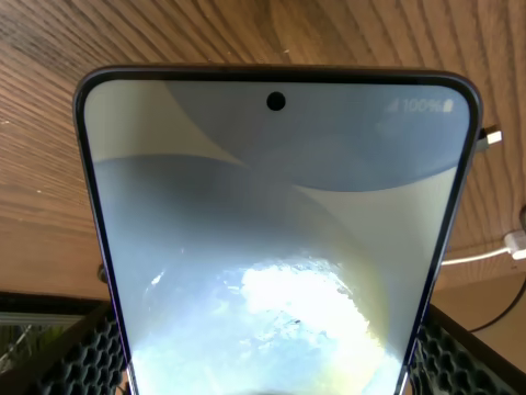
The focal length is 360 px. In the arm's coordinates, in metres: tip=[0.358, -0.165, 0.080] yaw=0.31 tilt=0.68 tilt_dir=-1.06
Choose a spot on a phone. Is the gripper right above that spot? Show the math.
Phone: pixel (276, 175)
Going straight down, the gripper lands at: (253, 324)
Gap right in the image ≈ 0.008 m
Gap up in the image ≈ 0.041 m
Image right, in the arm's axes = (cos(yaw), sin(yaw)) = (cos(0.31), sin(0.31)) = (0.952, 0.305)
Image up, in the arm's axes = (-sin(yaw), cos(yaw)) = (-0.305, 0.952)
Move = gap right × image right + gap up × image up = 0.008 × (0.952, 0.305) + 0.041 × (-0.305, 0.952) = (-0.005, 0.041) m
Target = tip + move = (0.358, -0.165) + (-0.005, 0.041) = (0.353, -0.124) m
Distance to move = √((-0.005)² + 0.041²) = 0.041 m
Lined up (within 0.02 m)? 0.041 ≥ 0.02, so no
